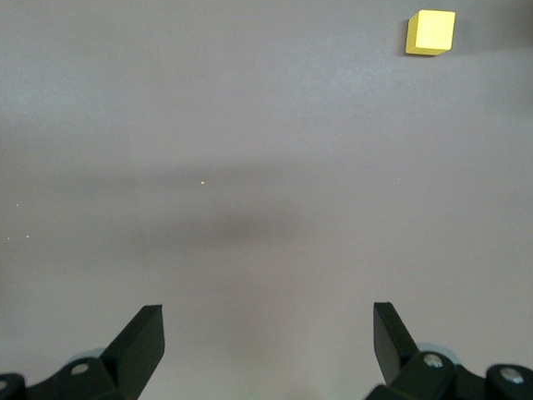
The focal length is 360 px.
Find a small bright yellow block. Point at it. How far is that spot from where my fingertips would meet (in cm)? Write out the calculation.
Where the fingertips would meet: at (268, 309), depth ≈ 16.4 cm
Small bright yellow block: at (430, 30), depth ≈ 48.6 cm
Ahead = object depth - fingertip depth = 48.6 - 16.4 = 32.2 cm
Right of the fingertips ≈ 20.1 cm
Down from the fingertips ≈ -26.4 cm
Straight-line distance = sqrt(ahead^2 + right^2 + down^2) = sqrt(32.2^2 + 20.1^2 + (-26.4)^2) = 46.2 cm
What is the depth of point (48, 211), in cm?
58.1
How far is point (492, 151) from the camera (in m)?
0.553
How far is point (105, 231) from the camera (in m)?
0.586
